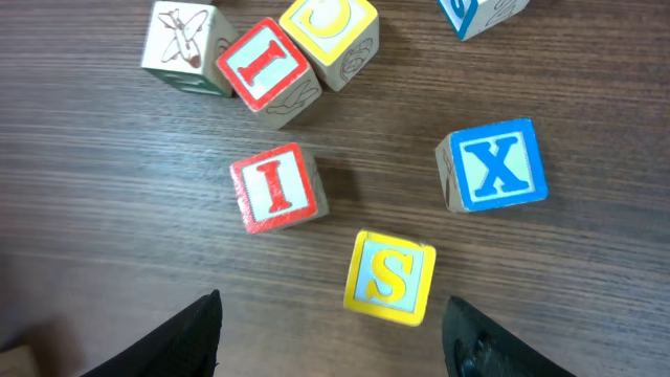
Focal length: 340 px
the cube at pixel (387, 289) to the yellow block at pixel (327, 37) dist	0.099 m.
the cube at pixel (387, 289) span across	0.030 m.
